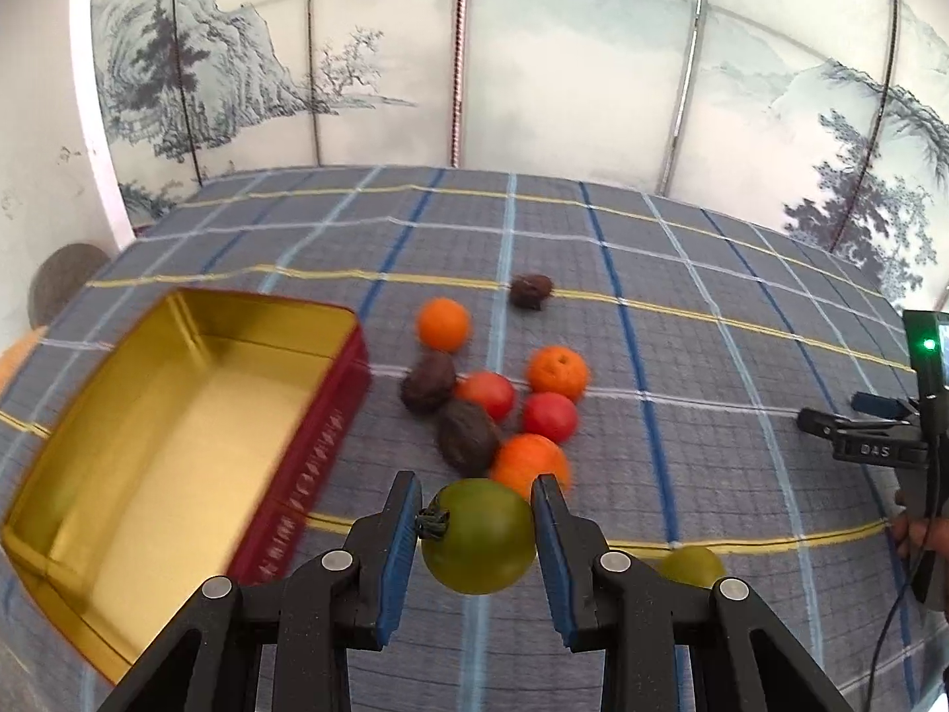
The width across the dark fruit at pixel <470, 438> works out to 3.1 centimeters.
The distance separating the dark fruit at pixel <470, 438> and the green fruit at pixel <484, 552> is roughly 9.2 centimeters.
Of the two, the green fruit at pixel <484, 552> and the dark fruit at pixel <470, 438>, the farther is the dark fruit.
